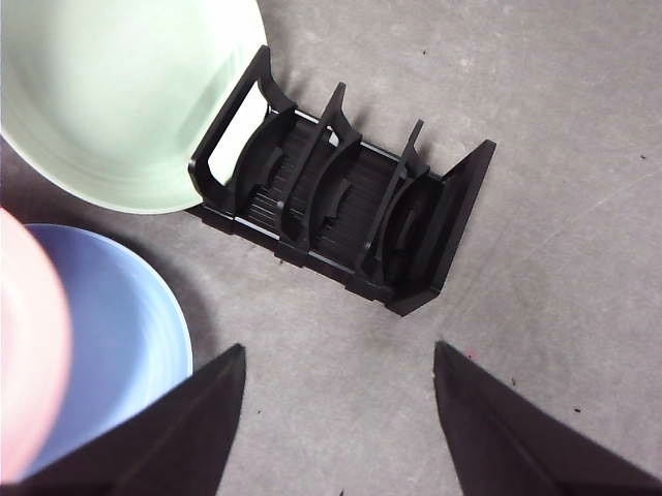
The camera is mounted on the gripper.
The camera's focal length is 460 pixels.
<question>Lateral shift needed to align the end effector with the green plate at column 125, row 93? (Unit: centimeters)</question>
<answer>Maybe 13.8 centimeters to the left.</answer>
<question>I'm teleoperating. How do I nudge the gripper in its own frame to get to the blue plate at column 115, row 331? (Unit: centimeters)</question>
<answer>The gripper should go 14.9 centimeters to the left, 9.3 centimeters down and 16.5 centimeters forward.</answer>
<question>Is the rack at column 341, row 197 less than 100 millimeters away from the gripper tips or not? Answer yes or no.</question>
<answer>no</answer>
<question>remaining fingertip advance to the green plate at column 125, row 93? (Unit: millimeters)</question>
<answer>Around 214 millimeters to go.</answer>
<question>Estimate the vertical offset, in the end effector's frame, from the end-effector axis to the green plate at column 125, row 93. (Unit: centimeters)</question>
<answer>You'd move 5.5 centimeters up.</answer>
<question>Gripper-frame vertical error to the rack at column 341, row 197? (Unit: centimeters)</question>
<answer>For the arm to point straight at the rack at column 341, row 197, its up/down shift in the gripper's frame is 2.3 centimeters down.</answer>
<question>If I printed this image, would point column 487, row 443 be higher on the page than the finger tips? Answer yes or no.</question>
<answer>No.</answer>
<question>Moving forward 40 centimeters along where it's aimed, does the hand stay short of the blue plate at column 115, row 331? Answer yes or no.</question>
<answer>no</answer>
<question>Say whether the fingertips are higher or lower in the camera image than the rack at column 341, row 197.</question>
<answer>The fingertips are lower in the camera image.</answer>
